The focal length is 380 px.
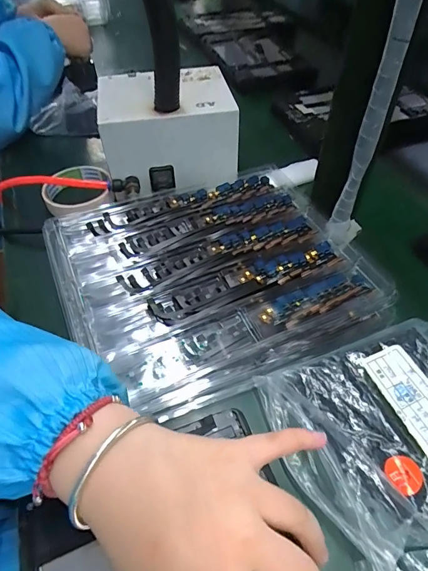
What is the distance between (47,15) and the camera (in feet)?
2.256

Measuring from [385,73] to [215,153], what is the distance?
223mm

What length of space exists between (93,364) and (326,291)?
0.719 ft

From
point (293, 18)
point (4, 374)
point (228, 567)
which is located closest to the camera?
point (228, 567)

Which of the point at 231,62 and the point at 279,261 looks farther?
the point at 231,62

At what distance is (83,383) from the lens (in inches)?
8.31

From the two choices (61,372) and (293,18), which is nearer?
(61,372)

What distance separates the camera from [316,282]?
13.90 inches

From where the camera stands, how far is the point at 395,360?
31.2cm

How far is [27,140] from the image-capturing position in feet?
1.976

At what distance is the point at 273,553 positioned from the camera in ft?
0.592

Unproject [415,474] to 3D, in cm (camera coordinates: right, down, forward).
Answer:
(14.1, 13.1, 26.8)

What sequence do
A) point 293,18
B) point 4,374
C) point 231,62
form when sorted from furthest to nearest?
point 293,18 > point 231,62 > point 4,374

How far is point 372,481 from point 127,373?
0.607 feet

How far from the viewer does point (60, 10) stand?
2.250 feet

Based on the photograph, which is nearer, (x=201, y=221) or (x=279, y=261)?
(x=279, y=261)

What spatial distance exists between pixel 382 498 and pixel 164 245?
0.875 feet

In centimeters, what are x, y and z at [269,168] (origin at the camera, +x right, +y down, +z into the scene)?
(6.6, -14.0, 46.1)

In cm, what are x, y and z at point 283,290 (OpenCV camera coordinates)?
(6.2, 0.4, 34.0)

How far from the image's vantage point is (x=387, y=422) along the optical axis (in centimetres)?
28.9

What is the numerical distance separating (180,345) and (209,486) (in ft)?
0.456

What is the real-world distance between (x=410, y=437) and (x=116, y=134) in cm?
40.6

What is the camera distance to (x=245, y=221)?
39.8 cm
